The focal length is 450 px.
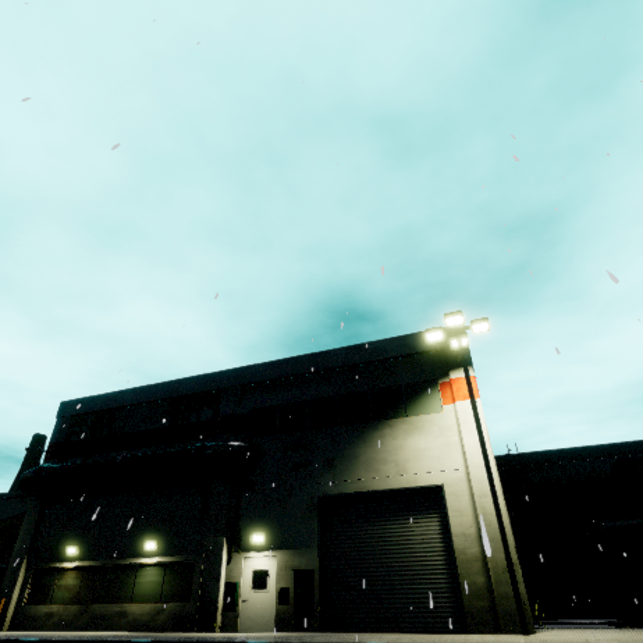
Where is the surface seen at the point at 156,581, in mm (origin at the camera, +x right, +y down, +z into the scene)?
(-6984, 11139, 19098)

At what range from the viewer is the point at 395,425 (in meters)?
18.7

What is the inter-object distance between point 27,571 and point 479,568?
813 inches

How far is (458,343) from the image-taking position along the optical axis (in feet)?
57.6

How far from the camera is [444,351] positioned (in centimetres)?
1942

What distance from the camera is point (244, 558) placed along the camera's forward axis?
718 inches

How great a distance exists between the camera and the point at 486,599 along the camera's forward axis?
14.8 m

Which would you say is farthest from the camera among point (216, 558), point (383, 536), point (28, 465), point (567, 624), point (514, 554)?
point (28, 465)

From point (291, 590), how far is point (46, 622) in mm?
11733

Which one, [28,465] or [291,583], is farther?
[28,465]

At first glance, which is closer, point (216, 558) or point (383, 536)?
point (383, 536)

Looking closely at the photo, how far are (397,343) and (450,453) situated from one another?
520 centimetres

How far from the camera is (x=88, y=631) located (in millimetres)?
18903

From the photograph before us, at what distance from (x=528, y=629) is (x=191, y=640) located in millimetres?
9014

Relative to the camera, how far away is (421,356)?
1988 centimetres

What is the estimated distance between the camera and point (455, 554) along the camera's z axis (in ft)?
51.6

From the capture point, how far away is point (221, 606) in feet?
57.5

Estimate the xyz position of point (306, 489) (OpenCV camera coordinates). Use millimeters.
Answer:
(-610, 7096, 18690)

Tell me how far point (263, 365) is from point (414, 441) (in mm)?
8244

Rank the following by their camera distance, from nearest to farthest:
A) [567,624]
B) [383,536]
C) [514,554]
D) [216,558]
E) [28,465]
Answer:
[514,554], [383,536], [216,558], [567,624], [28,465]

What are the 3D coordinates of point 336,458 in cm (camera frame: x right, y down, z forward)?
(61, 590, 1891)

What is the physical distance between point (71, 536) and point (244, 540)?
31.0ft
